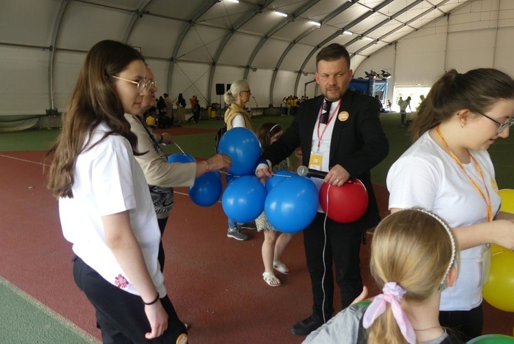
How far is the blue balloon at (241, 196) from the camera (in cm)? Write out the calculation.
Opposite edges: (243, 175), (243, 223)
True span: about 28.1 cm
Span in the image = 223 - 175 = 48 px
Focal length: about 380 px
Depth = focal length * true span / span in the image = 380 * 28.1 / 48 = 222.5 cm
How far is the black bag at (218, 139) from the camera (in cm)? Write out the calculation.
Opposite edges: (226, 125), (215, 151)
True span: about 27.1 cm
Span in the image = sqrt((226 - 215)^2 + (151 - 125)^2) = 28 px
Depth = focal length * true span / span in the image = 380 * 27.1 / 28 = 367.8 cm
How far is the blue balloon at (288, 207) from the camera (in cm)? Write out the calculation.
Opposite edges: (292, 176), (292, 233)
True span: about 30.7 cm
Span in the image = 233 - 176 = 57 px
Depth = focal length * true span / span in the image = 380 * 30.7 / 57 = 204.7 cm
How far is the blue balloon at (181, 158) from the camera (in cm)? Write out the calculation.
Opposite edges: (167, 158), (194, 158)
True span: about 17.1 cm
Span in the image = 194 - 167 = 27 px
Depth = focal length * true span / span in the image = 380 * 17.1 / 27 = 240.7 cm
